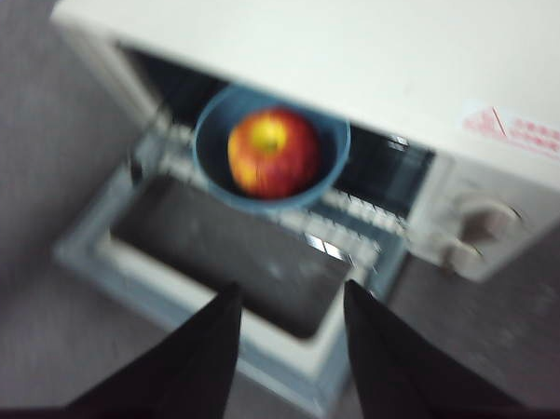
Toward the bowl at (211, 150), the oven at (358, 47) must move in the image in this vertical direction: down.
Carrying the oven at (358, 47) to the bowl at (211, 150) means a horizontal move to the left in the frame.
